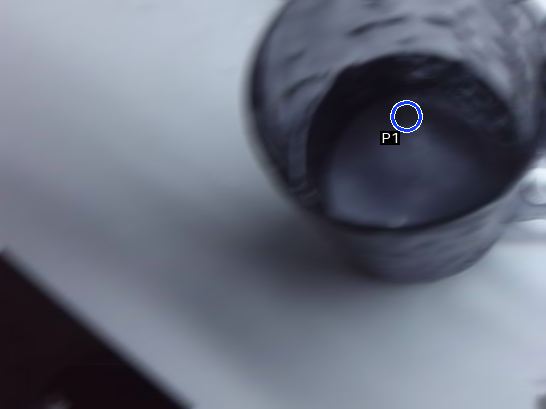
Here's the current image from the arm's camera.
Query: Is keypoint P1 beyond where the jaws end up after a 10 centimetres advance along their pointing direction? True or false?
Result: true
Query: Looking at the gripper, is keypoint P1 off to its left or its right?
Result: right
